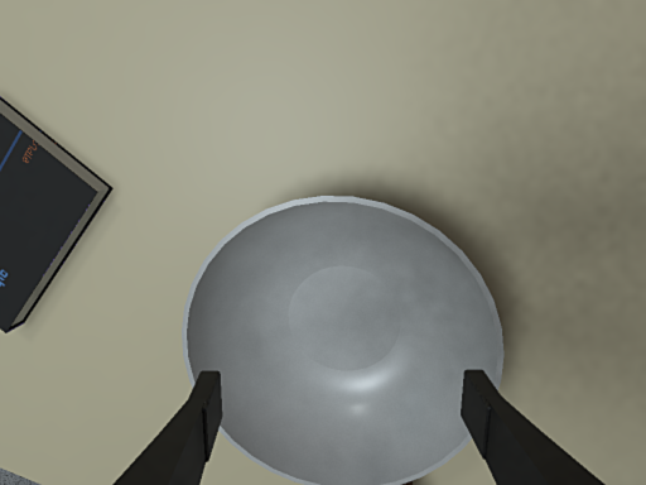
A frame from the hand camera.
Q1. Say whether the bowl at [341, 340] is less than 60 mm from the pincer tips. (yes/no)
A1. no

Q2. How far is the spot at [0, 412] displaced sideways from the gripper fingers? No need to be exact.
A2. Just about 254 mm to the left.

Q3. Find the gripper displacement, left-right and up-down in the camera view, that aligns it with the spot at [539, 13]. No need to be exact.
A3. Roughly 112 mm to the right and 143 mm up.

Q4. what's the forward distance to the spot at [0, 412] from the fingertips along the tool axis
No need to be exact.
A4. Estimated 195 mm.

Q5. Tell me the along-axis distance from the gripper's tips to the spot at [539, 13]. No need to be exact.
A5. Still 134 mm.

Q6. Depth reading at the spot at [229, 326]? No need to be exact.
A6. Maybe 298 mm.

